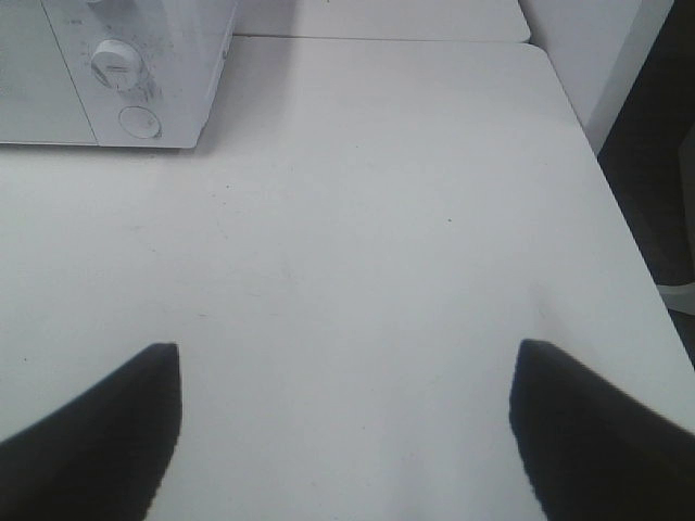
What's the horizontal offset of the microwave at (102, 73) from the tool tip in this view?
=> About 19.0cm left.
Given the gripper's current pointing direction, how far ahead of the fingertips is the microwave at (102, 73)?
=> It's 36.2cm.
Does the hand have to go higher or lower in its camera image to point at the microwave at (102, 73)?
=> Camera frame says up.
